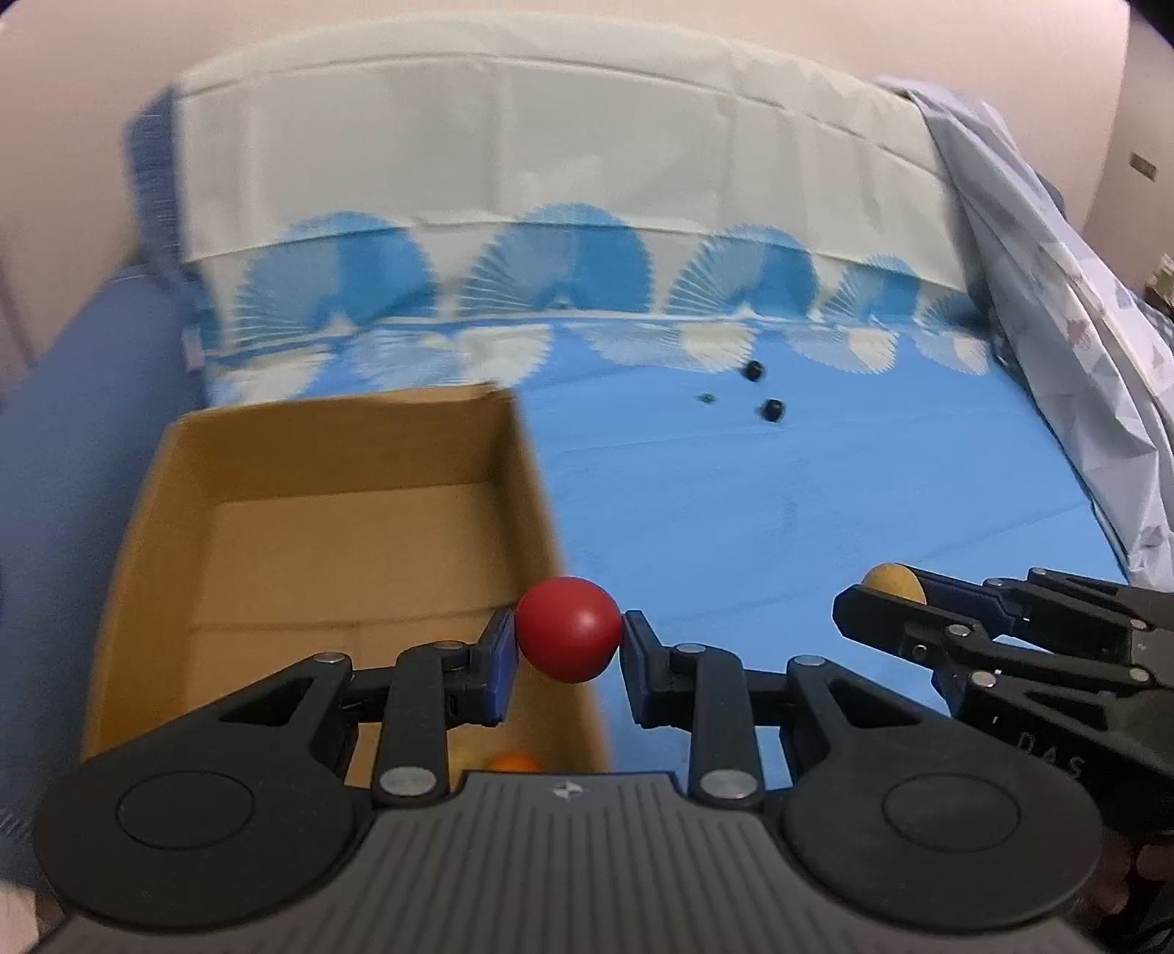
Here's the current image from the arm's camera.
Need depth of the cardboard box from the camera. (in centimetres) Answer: 43
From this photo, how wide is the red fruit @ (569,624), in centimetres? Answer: 3
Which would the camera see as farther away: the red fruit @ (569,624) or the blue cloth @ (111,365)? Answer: blue cloth
